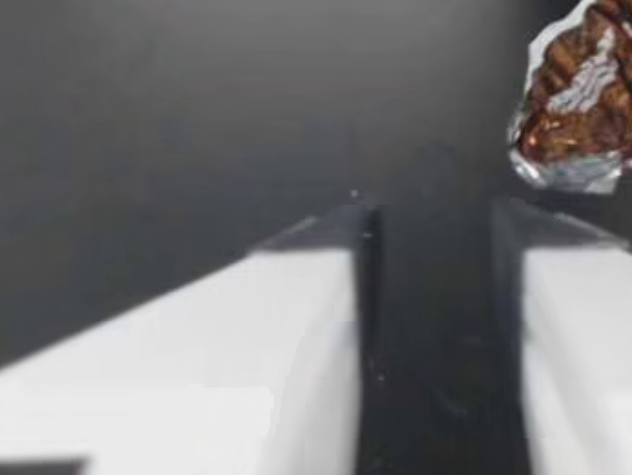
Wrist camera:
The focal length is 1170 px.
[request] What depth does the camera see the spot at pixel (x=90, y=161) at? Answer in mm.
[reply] approx. 416 mm
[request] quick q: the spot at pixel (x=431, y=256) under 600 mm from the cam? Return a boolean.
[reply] true
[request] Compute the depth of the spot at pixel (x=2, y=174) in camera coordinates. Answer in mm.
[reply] approx. 414 mm
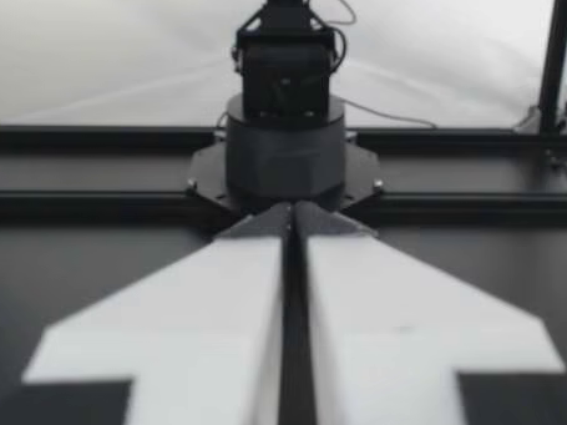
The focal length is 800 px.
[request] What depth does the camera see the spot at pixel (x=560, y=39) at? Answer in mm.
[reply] approx. 879 mm
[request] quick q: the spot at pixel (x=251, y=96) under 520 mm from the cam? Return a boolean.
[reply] false
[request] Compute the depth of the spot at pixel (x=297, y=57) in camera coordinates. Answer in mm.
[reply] approx. 669 mm
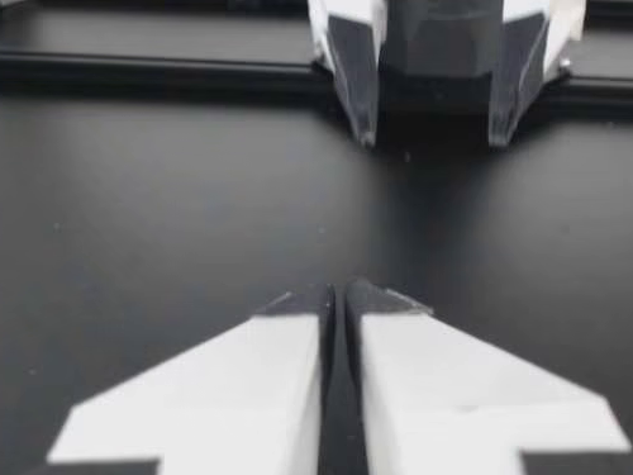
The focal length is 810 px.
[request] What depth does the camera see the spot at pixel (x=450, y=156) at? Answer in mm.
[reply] approx. 555 mm
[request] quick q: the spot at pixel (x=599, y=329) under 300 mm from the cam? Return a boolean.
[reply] false
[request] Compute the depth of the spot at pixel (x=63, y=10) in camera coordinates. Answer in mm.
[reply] approx. 770 mm
